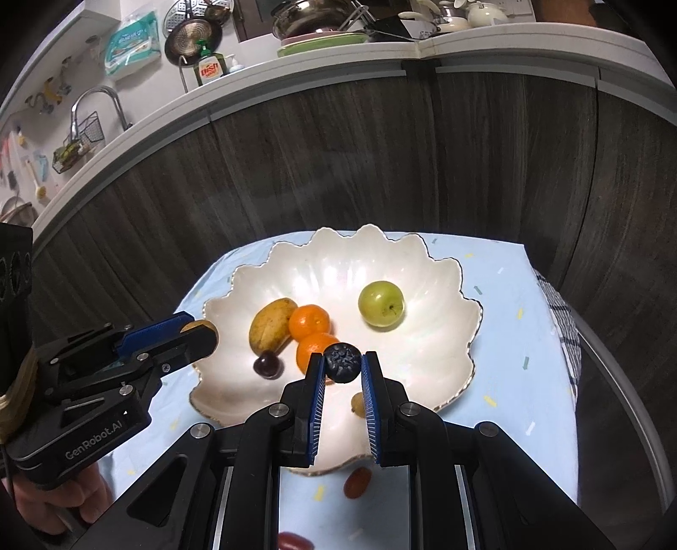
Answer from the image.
Which of these two is further from the camera: the spot at pixel (373, 109), the spot at pixel (504, 364)? Format: JSON

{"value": "spot at pixel (373, 109)"}

I want to know how far the spot at pixel (500, 128) is from the camera. Use centimeters. Format: JSON

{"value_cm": 29.5}

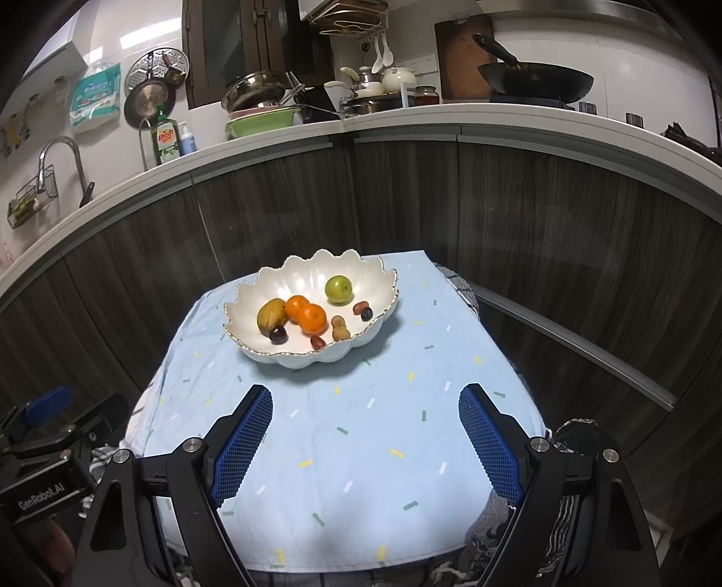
Which of these two is further from the camera: the spot at pixel (408, 311), the spot at pixel (160, 445)? Format: JSON

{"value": "spot at pixel (408, 311)"}

I want to know how far the spot at pixel (200, 216) is from the camera. Use centimeters. Format: JSON

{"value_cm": 56.3}

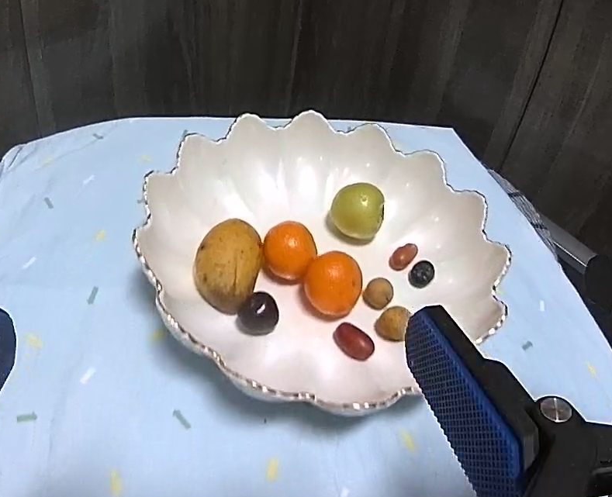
Which of these two is further from the camera: the spot at pixel (82, 247), the spot at pixel (416, 456)? Format: JSON

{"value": "spot at pixel (82, 247)"}

I want to know how far the spot at pixel (26, 7) is from the camera. Use centimeters. Format: JSON

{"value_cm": 37.6}

